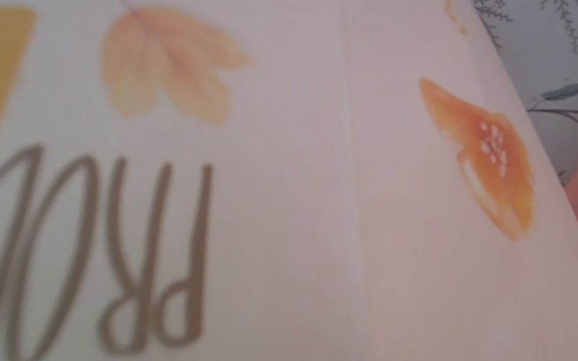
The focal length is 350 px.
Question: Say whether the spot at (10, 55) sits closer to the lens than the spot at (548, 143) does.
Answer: yes

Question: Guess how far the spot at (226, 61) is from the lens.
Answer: approximately 2.9 inches

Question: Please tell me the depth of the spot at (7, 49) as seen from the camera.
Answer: approximately 2.9 inches

